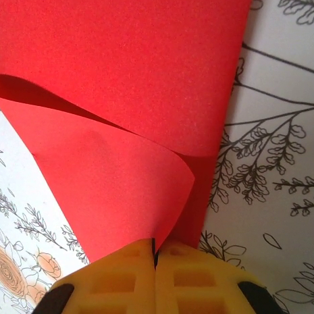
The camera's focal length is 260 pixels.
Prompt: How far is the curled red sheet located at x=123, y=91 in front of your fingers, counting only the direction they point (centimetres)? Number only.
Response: 0.9

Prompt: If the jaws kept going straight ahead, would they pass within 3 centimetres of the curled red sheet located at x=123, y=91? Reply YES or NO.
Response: NO

